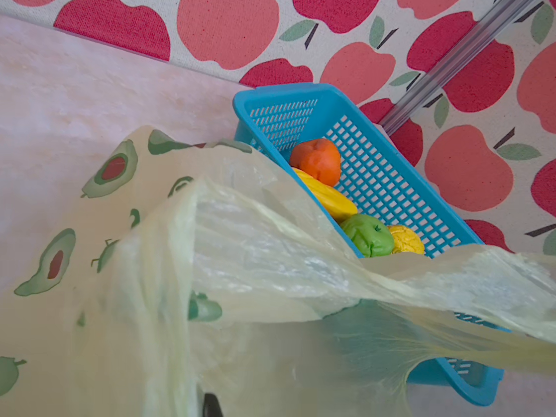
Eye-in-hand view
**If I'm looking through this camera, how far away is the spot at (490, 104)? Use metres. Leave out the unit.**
0.821

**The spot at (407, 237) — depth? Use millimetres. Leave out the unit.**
473

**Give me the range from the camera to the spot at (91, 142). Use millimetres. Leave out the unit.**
340

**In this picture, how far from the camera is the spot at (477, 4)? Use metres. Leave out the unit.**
0.785

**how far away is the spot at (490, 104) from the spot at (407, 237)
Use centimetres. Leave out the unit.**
49.7

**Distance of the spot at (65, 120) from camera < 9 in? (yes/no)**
no

